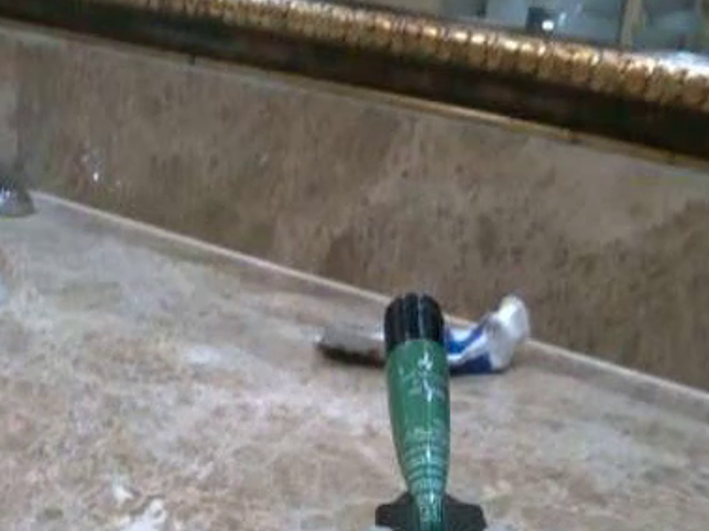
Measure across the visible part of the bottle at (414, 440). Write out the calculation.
Real size ≈ 2.0 cm
Opposite edges: (394, 441), (448, 440)
Size in pixels = √((448 - 394)² + (441 - 440)²) = 54 px
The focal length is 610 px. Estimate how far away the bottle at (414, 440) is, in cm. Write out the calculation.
Distance from the camera = focal length · real size / size in pixels = 610 · 2.0 / 54 = 22.6 cm
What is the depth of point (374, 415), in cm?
35.1
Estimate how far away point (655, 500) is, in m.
0.320
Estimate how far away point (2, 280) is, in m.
0.460
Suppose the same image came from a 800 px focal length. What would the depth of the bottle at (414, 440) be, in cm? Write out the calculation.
Distance from the camera = focal length · real size / size in pixels = 800 · 2.0 / 54 = 29.6 cm
